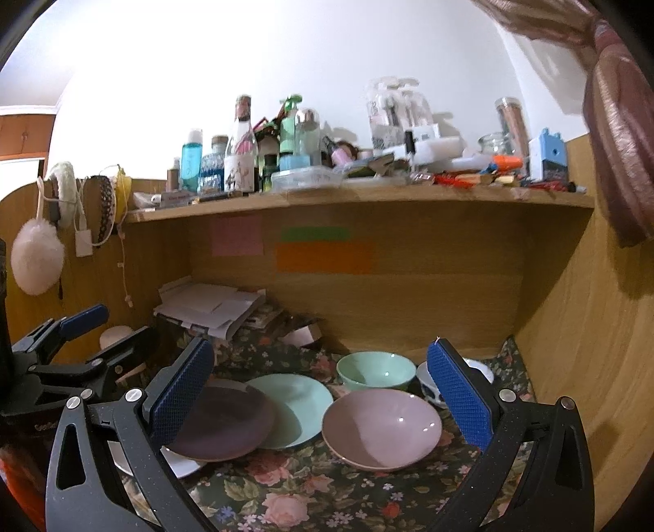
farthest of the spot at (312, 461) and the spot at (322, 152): the spot at (322, 152)
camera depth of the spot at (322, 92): 0.439 m
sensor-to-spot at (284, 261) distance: 0.535 m
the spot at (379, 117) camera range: 0.375 m
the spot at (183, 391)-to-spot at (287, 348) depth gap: 0.381 m
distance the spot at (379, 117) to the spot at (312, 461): 0.546 m
